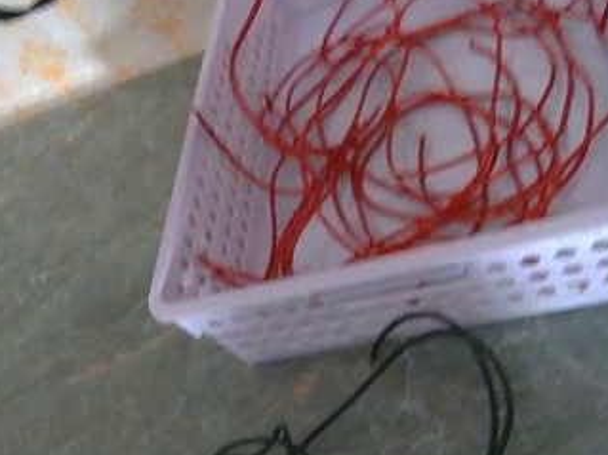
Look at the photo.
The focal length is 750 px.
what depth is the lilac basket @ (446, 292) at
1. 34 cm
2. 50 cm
1
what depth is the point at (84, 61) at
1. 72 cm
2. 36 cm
1
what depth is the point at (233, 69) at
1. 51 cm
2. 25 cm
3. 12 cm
1
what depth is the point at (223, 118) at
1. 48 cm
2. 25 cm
1
